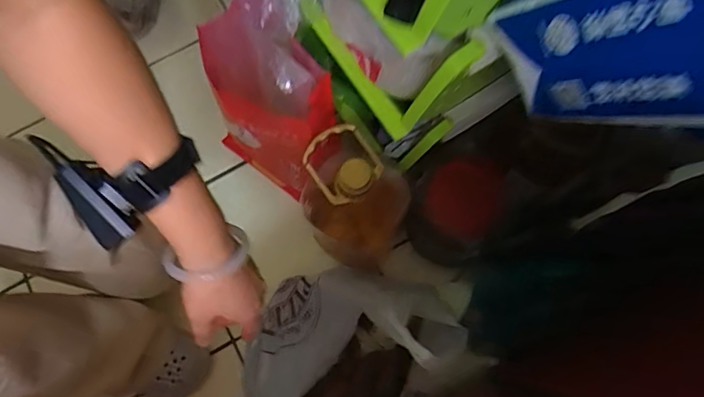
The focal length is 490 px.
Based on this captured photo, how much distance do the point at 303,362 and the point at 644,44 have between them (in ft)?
2.076

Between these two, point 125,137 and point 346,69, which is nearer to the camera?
point 125,137

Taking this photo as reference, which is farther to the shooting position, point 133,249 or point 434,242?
point 434,242

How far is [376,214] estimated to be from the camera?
0.872 metres

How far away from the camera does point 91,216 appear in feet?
1.235

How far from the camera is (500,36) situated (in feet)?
1.725

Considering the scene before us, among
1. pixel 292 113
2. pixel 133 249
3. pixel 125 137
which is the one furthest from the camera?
pixel 133 249

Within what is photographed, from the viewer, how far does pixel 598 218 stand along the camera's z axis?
2.122 ft

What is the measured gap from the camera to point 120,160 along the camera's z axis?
1.131ft

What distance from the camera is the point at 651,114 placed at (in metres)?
0.431

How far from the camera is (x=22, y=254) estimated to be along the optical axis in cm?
64.7

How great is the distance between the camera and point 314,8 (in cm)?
70.8

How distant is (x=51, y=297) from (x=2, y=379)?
8.21 inches

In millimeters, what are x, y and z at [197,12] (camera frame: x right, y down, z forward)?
(-347, -416, 1108)

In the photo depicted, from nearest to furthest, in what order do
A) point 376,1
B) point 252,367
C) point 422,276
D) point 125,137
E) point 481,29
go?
point 125,137 < point 376,1 < point 481,29 < point 252,367 < point 422,276

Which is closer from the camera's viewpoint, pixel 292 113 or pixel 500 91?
pixel 292 113

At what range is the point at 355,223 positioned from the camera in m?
0.921

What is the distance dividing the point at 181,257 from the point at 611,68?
0.397 metres

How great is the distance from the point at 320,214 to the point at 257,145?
0.190 metres

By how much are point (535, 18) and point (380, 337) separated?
2.045 feet

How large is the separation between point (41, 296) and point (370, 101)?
56.8cm

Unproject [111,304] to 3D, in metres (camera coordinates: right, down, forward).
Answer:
(-0.405, 0.178, 0.833)

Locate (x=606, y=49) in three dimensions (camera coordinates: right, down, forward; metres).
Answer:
(0.218, -0.127, 0.424)
